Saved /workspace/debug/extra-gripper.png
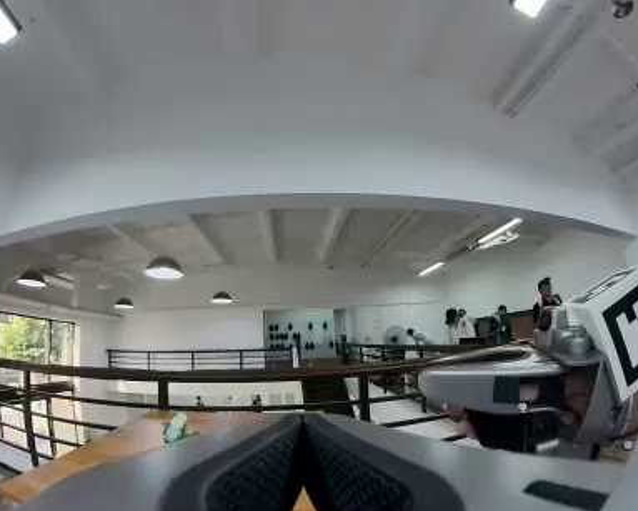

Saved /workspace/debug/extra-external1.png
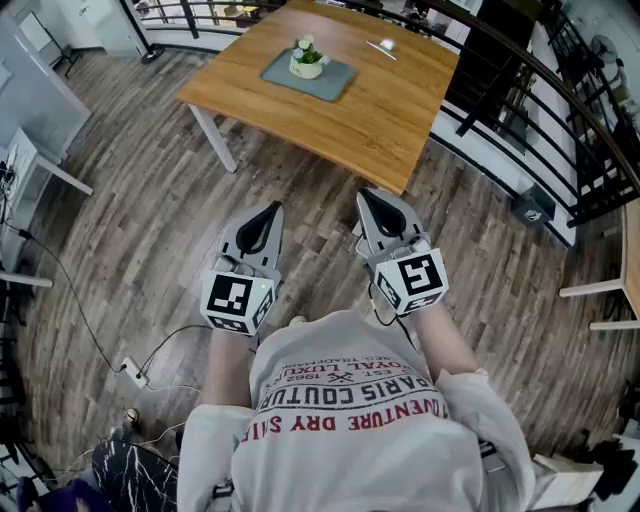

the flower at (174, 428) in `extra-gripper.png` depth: 0.54 m
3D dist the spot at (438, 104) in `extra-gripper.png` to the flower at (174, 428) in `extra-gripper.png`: 3.21 m
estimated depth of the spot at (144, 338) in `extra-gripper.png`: 5.96 m
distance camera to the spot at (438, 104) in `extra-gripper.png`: 2.35 m
